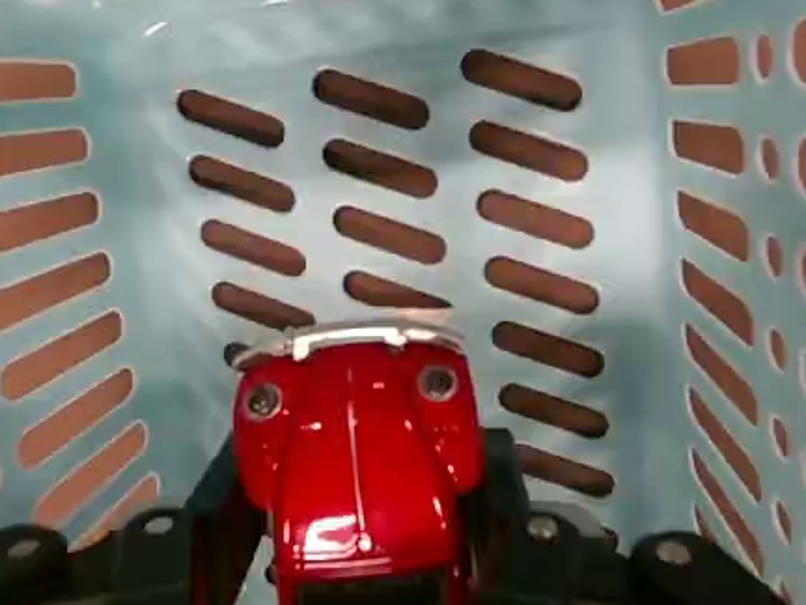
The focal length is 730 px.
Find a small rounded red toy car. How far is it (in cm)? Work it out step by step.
Location: (355, 417)
Opposite edges: (247, 492), (469, 492)
Size in pixels = 469 - 247 = 222 px
True size ≈ 3.8 cm
Distance from the camera = focal length * true size / size in pixels = 730 * 3.8 / 222 = 12.5 cm
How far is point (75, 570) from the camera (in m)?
0.105
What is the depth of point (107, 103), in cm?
22.8
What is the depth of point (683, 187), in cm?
20.0
